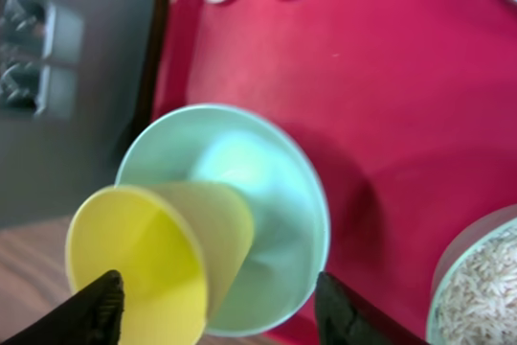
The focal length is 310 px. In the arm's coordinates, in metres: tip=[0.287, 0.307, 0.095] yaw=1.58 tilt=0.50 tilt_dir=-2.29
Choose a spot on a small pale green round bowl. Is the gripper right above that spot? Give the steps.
Small pale green round bowl: pixel (212, 143)
Spot straight below the gripper: (281, 214)
Offset right in the image ~ -0.041 m
Offset up in the image ~ 0.042 m
Image right, in the arm's axes = (cos(yaw), sin(yaw)) = (cos(1.58), sin(1.58)) = (-0.009, 1.000)
Image up, in the arm's axes = (-sin(yaw), cos(yaw)) = (-1.000, -0.009)
Move = offset right * image right + offset up * image up = -0.041 * (-0.009, 1.000) + 0.042 * (-1.000, -0.009) = (-0.042, -0.041) m
New position = tip + move = (0.287, 0.307) + (-0.042, -0.041) = (0.245, 0.266) m
Length of the move = sqrt((-0.042)**2 + (-0.041)**2) = 0.059 m
Lined up (within 0.02 m)? 0.059 >= 0.02, so no
